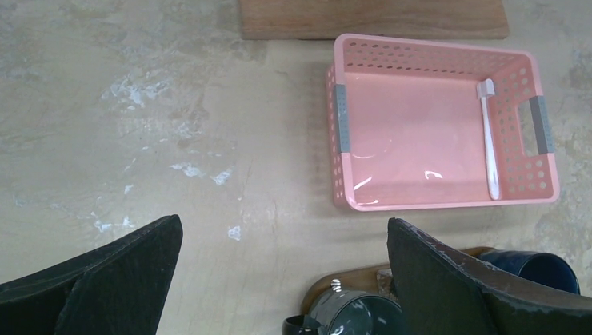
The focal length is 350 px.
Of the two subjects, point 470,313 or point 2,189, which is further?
point 2,189

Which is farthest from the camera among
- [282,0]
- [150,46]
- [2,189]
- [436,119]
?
[436,119]

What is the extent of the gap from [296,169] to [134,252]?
1.145 ft

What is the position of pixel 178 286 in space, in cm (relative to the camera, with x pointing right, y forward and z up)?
(-13.5, 39.5, -13.6)

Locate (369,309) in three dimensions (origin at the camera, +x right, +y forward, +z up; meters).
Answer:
(0.082, 0.384, -0.159)

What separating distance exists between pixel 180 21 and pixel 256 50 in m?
0.105

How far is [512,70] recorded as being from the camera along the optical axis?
1.607 ft

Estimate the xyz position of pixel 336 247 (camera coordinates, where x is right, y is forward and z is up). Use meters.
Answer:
(0.052, 0.444, -0.103)

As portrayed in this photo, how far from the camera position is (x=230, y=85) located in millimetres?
451

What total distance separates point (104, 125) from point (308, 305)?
0.319 meters

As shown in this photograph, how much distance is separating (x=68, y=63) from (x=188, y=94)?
0.142m

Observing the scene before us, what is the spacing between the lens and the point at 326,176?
458mm

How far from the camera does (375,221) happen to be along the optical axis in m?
0.462

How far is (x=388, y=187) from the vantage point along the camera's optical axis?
18.68 inches

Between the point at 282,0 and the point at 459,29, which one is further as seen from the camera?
the point at 459,29

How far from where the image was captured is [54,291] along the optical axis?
0.073m

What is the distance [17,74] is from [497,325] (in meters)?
0.509

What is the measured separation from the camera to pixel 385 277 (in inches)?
16.09

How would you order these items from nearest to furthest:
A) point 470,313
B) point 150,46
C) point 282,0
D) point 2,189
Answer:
point 470,313
point 2,189
point 150,46
point 282,0

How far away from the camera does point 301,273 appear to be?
0.429m

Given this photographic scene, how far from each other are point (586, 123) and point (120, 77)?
2.405ft

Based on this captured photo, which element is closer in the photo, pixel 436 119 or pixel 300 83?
pixel 300 83

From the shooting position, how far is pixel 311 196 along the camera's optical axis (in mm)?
449
